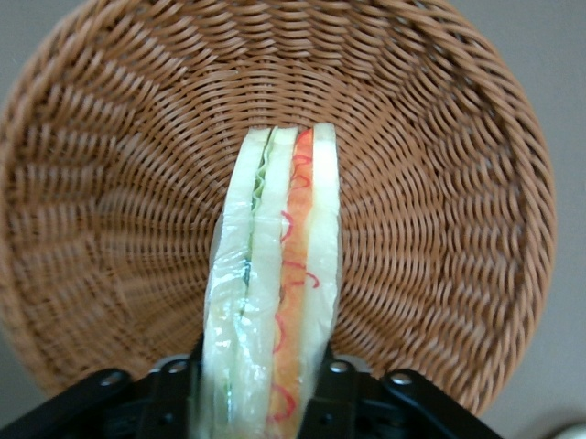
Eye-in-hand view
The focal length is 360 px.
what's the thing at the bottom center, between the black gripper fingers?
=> it's a sandwich in clear plastic wrap.
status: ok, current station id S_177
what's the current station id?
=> it's S_177
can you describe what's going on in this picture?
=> a black gripper is holding a plastic-wrapped sandwich with white bread and orange and green filling. behind it is a round brown wicker basket sitting on a plain grey surface.
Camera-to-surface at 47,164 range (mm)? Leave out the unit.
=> 189
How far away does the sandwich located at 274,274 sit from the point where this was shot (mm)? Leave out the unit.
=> 142
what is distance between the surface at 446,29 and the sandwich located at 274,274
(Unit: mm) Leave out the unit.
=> 136
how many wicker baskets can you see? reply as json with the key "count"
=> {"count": 1}
